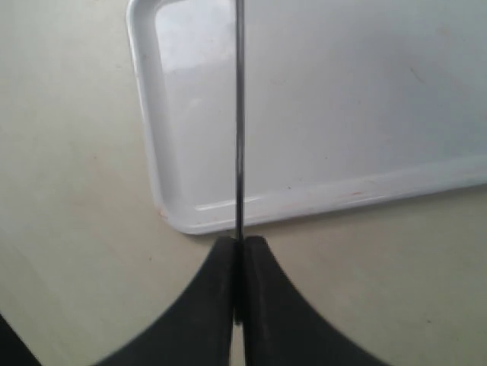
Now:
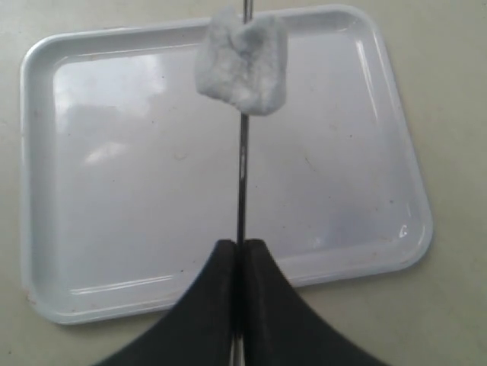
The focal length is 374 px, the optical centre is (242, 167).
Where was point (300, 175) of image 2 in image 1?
[403, 88]
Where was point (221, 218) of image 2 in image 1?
[321, 137]
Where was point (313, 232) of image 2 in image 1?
[418, 144]
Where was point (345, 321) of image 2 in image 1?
[455, 228]
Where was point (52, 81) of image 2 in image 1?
[154, 23]
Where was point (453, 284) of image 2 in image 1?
out of view
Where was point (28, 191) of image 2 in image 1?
[149, 125]
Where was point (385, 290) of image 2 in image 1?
out of view
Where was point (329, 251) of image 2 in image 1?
[437, 161]
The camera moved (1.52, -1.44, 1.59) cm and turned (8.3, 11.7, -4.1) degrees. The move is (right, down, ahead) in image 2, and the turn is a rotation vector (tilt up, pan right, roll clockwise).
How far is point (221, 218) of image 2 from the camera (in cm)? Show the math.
Match in image 1: (321, 137)
Lens distortion: small
Without the rotation = (321, 137) rotated by (-8.3, -11.7, 4.1) degrees = (243, 194)
Shift in y = 194 - 218 = -24 px
Pixels from centre = 194 - 167 = 27 px
Depth = (focal length × move down - pixels from centre × move ahead) / shift = (374 × (-1.44) - 27 × 1.59) / (-24) = (-538.56 - 42.93) / (-24) = -581.49 / (-24) = 24.2 cm
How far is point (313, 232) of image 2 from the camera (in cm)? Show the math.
Match in image 1: (418, 144)
Lens distortion: small
Without the rotation = (418, 144) rotated by (-8.3, -11.7, 4.1) degrees = (331, 207)
Shift in y = 207 - 232 = -25 px
Pixels from centre = 207 - 167 = 40 px
Depth = (focal length × move down - pixels from centre × move ahead) / shift = (374 × (-1.44) - 40 × 1.59) / (-25) = (-538.56 - 63.6) / (-25) = -602.16 / (-25) = 24.1 cm
